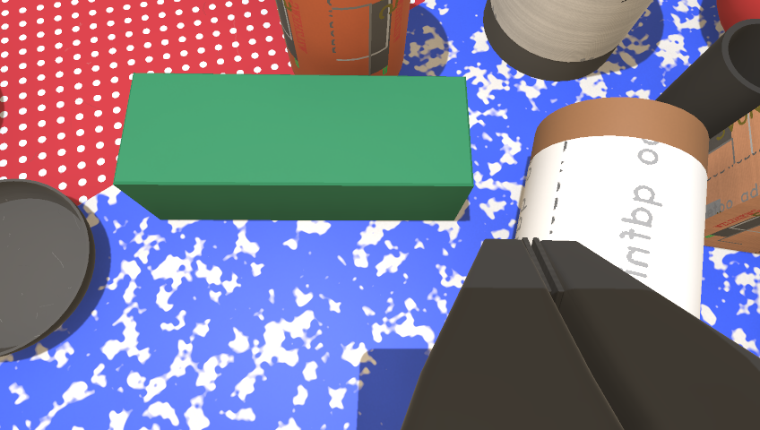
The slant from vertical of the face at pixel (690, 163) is 65°.
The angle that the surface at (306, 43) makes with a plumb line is 0°.
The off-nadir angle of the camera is 18°.
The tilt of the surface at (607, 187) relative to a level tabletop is 24°.
